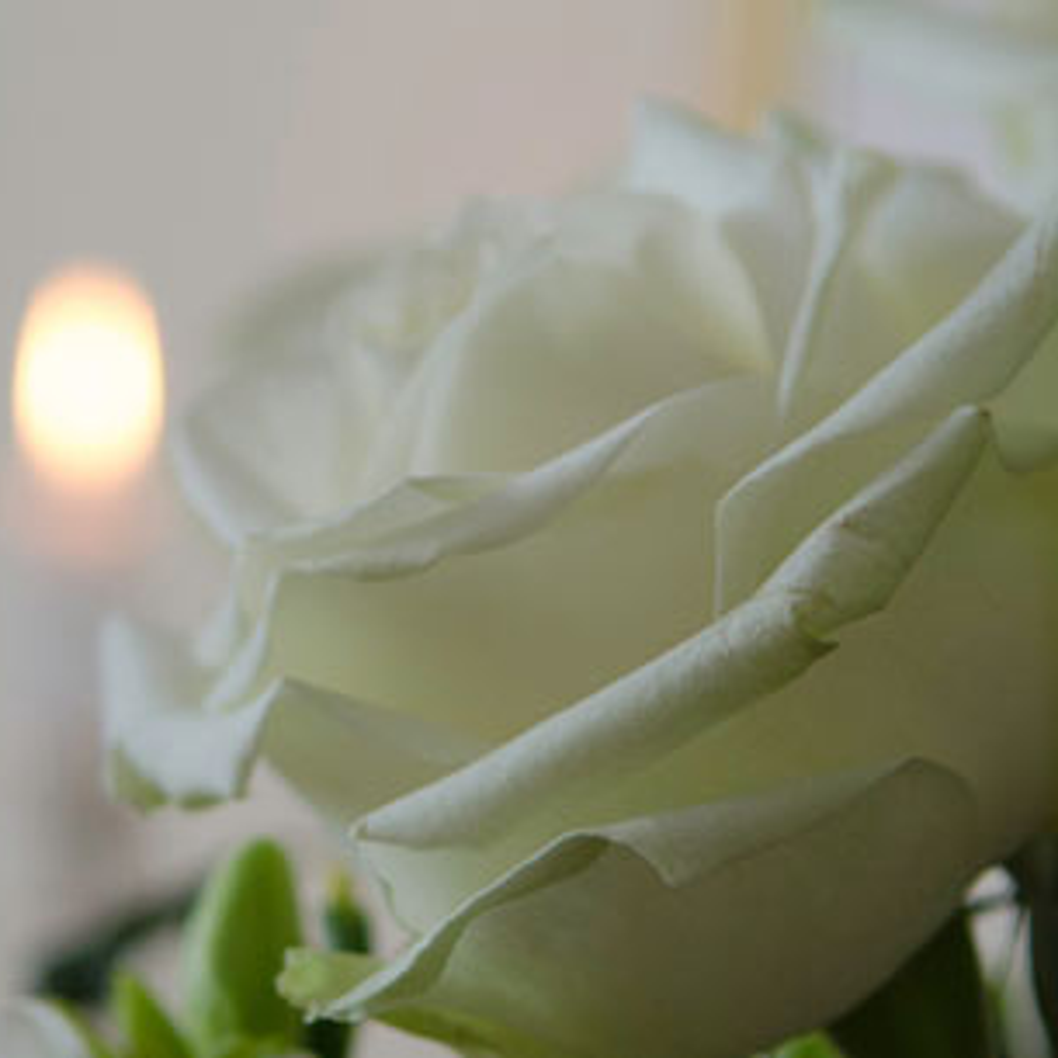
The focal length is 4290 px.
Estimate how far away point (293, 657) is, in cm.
27.2
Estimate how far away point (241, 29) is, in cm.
68.7
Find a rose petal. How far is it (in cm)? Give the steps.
Position in the image: (674, 688)
Edge pixels: (397, 896), (986, 445)
Apparent size = √((986 − 397)² + (896 − 445)²) = 742 px
Actual size ≈ 4.5 cm
Depth = focal length × actual size ÷ apparent size = 4290 × 4.5 ÷ 742 = 26.0 cm
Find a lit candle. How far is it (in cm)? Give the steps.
Position in the image: (78, 542)
Edge pixels: (71, 903), (84, 265)
Apparent size = √((84 − 71)² + (903 − 265)²) = 638 px
Actual size ≈ 7.7 cm
Depth = focal length × actual size ÷ apparent size = 4290 × 7.7 ÷ 638 = 51.8 cm
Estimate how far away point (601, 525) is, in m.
0.268
